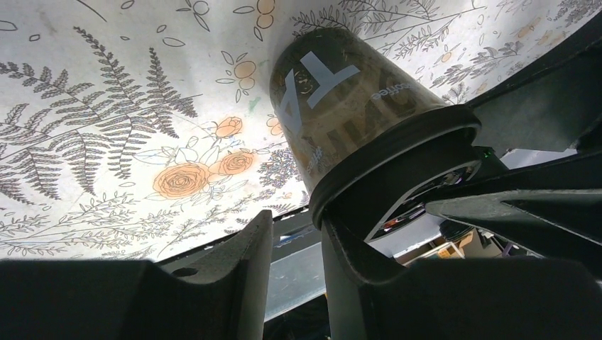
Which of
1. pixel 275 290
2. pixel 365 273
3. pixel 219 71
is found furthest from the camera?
pixel 275 290

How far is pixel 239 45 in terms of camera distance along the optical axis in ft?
0.527

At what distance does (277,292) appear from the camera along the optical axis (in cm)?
60.3

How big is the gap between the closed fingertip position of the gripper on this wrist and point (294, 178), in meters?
0.144

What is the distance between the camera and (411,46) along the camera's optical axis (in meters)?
0.220

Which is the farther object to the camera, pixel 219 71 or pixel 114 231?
pixel 114 231

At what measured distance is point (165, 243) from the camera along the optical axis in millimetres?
280

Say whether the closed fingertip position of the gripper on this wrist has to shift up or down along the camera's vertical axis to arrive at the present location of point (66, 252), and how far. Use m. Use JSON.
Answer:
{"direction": "down", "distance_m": 0.041}

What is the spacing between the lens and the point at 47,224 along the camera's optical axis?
19.7 centimetres

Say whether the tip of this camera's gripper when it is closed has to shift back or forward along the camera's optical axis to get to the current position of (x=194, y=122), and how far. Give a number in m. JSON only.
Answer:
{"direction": "forward", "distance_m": 0.037}

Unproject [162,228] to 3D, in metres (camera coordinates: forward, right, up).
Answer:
(0.258, -0.119, -0.047)

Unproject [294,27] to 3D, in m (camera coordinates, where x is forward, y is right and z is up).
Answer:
(0.167, -0.004, 0.080)

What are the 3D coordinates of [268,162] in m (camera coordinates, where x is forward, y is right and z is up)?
(0.254, -0.028, 0.009)

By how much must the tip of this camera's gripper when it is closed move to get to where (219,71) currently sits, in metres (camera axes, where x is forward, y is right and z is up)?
(0.018, -0.044, 0.074)

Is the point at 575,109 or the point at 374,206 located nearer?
the point at 374,206

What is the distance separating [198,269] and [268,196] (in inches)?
8.88

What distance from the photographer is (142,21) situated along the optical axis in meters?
0.131

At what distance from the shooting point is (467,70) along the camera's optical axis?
11.02 inches

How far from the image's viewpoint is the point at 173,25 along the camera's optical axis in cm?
13.8

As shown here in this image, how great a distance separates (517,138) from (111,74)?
0.212 m

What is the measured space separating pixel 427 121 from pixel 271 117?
12.3 cm

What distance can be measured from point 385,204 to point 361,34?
125 mm

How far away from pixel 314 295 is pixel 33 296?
2.707 ft

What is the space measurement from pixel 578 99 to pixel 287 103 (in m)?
0.138

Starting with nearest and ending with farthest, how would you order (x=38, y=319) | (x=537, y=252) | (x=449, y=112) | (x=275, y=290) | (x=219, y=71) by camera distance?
1. (x=38, y=319)
2. (x=449, y=112)
3. (x=537, y=252)
4. (x=219, y=71)
5. (x=275, y=290)

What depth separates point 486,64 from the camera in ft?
0.945

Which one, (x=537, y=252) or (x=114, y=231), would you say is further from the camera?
(x=114, y=231)
